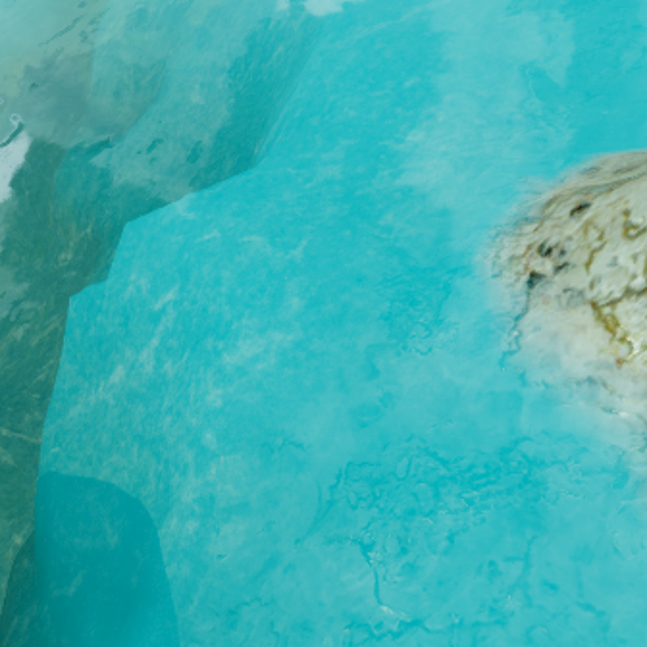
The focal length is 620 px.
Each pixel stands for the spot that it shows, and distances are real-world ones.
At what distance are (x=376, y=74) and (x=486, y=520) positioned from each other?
7144 millimetres

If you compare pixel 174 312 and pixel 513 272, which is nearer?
pixel 513 272

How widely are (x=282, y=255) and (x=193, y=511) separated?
330 centimetres

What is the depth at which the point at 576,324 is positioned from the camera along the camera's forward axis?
19.0 ft

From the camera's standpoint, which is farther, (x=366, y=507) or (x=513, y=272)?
(x=513, y=272)

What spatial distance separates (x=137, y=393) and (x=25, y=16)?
21814 mm

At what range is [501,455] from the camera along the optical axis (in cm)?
561

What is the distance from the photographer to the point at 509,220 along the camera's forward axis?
698 centimetres

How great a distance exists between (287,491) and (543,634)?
8.71 feet

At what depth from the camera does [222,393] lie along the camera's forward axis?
686 cm

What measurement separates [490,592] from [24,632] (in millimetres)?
7931

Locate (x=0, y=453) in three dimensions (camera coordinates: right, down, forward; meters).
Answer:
(-6.80, 2.75, 12.02)

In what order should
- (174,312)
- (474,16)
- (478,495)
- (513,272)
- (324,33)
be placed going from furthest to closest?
1. (324,33)
2. (474,16)
3. (174,312)
4. (513,272)
5. (478,495)

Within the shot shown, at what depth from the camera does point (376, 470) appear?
5905mm

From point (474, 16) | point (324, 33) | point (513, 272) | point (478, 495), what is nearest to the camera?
point (478, 495)

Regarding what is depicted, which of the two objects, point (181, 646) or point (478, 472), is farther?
point (181, 646)

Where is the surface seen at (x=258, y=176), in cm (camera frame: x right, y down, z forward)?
(-98, -204, 912)

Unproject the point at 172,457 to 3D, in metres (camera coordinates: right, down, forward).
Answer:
(-1.91, 1.70, 7.40)

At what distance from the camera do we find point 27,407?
12.8 m

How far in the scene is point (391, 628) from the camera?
4.87m

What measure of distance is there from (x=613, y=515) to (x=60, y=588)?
743 centimetres

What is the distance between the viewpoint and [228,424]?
6.69 m

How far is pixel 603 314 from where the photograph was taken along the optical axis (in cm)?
573
